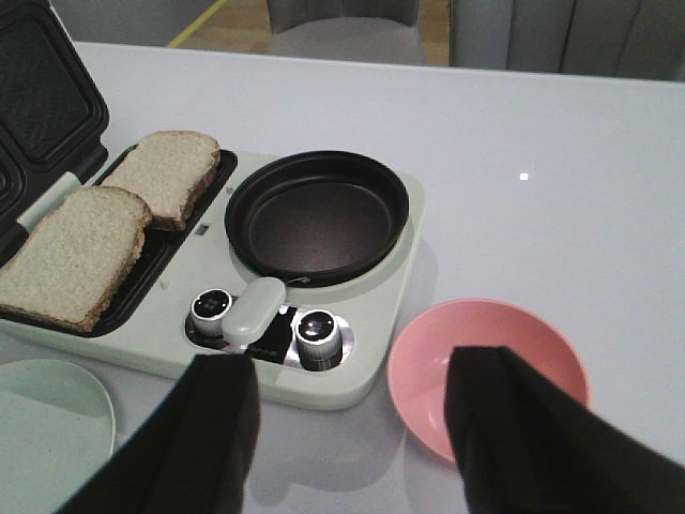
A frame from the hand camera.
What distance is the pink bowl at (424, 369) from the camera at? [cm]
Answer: The pink bowl at (424, 369) lies at roughly 40.2 cm from the camera.
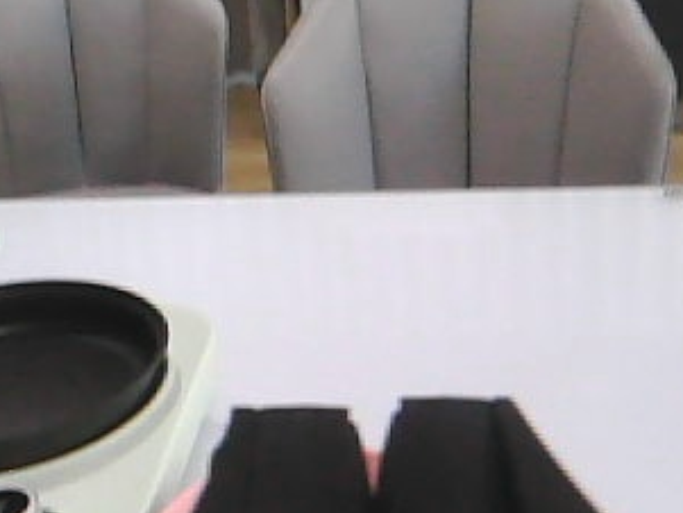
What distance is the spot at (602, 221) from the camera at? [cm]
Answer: The spot at (602, 221) lies at roughly 86.6 cm from the camera.
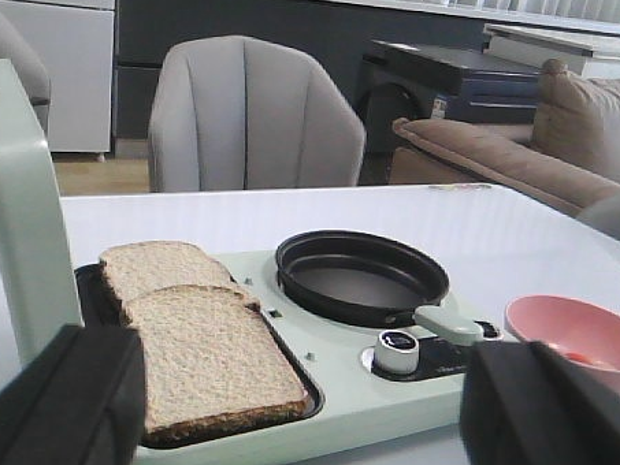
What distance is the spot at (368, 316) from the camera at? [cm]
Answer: The spot at (368, 316) lies at roughly 56.1 cm from the camera.
